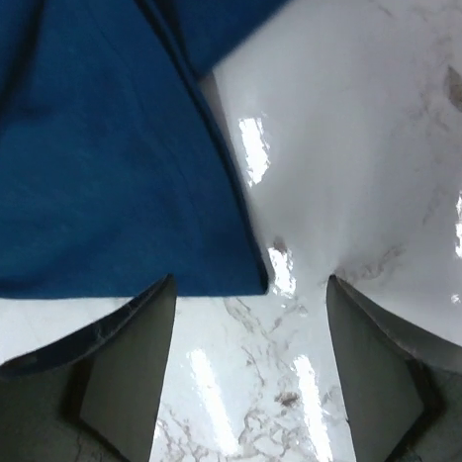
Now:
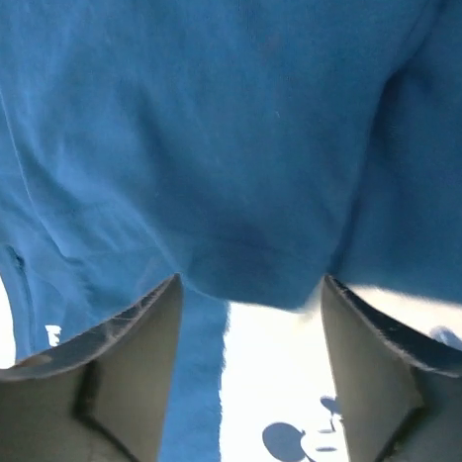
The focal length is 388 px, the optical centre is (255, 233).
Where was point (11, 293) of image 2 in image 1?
out of view
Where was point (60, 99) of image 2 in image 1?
out of view
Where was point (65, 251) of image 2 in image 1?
out of view
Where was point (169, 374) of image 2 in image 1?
on the gripper
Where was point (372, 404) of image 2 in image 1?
on the gripper
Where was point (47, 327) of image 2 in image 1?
out of view
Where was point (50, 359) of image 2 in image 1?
on the gripper
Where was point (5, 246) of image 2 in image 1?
out of view
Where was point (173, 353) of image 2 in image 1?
on the gripper
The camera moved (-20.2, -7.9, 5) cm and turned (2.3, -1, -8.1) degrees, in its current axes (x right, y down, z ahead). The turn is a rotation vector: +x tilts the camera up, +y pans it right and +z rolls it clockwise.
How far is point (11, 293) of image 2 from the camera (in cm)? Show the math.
In image 1: out of view, so can't triangulate
Depth ≈ 25.7 cm
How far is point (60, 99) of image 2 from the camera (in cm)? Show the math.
In image 1: out of view, so can't triangulate
Depth ≈ 17.1 cm
